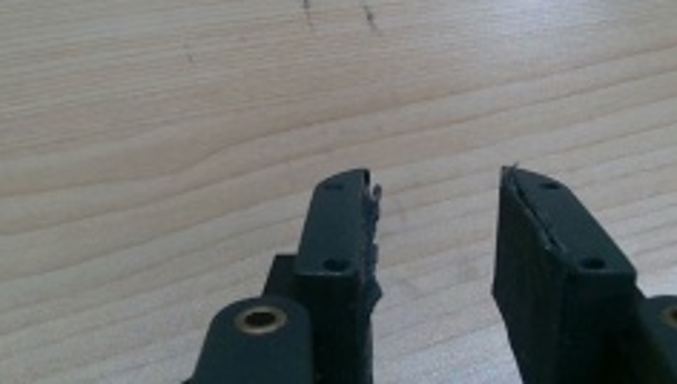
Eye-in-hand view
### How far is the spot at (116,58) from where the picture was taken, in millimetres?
About 206mm

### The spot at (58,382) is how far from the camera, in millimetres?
About 150mm

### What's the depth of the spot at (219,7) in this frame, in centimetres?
About 22.0cm

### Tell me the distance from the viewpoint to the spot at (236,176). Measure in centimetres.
About 18.2cm

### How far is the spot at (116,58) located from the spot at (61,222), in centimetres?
About 6.1cm

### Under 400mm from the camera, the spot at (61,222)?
Yes

